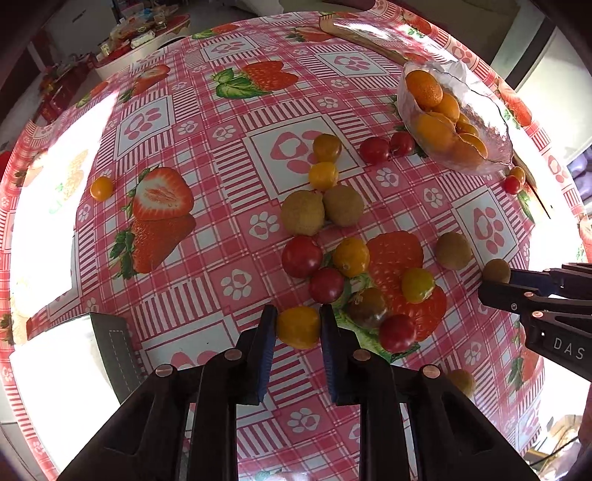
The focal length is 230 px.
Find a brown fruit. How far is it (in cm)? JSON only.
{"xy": [344, 204], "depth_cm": 12.9}
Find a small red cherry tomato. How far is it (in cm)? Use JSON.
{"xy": [397, 329], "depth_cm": 11.1}
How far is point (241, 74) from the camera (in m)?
0.19
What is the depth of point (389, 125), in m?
0.17
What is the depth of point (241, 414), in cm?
11.1
